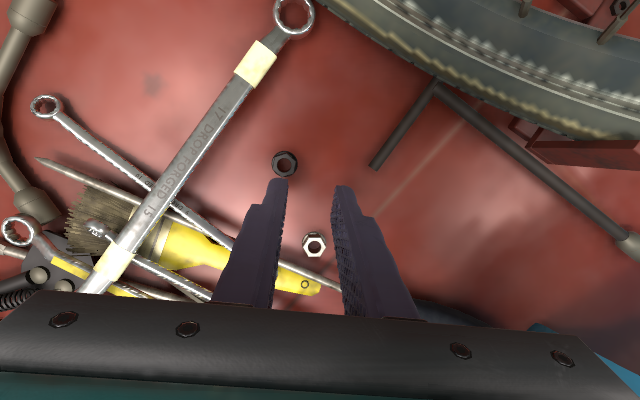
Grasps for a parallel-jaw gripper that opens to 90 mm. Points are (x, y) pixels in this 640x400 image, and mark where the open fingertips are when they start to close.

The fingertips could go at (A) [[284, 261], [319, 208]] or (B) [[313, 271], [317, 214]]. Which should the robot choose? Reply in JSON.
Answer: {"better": "B", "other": "slips"}

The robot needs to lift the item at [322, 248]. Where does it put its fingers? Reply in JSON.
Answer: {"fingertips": [[288, 246], [339, 240]]}

